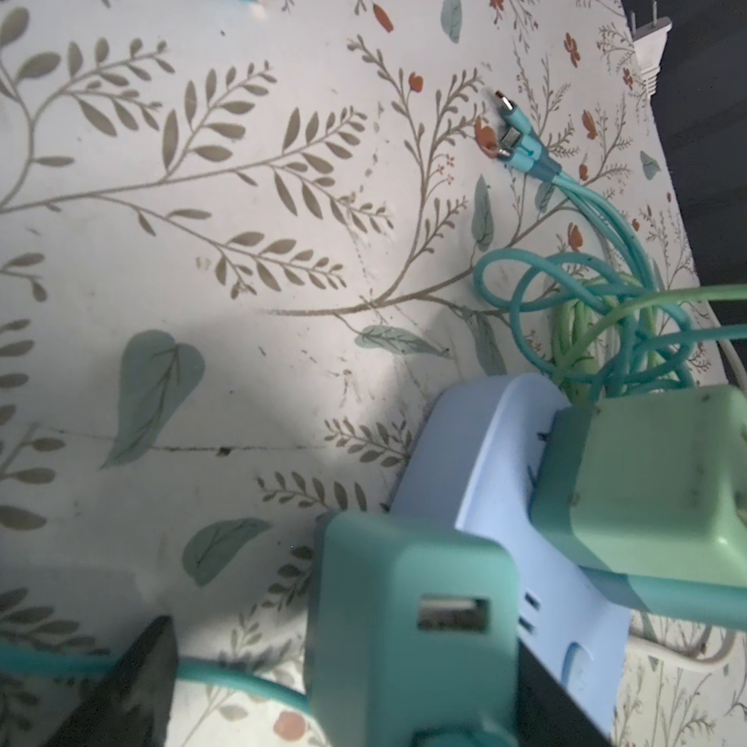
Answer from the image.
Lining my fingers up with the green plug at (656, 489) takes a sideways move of 7.9 centimetres to the right.
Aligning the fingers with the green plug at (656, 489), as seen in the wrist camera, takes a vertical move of 2.0 centimetres up.
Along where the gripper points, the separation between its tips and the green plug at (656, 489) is 2.2 centimetres.
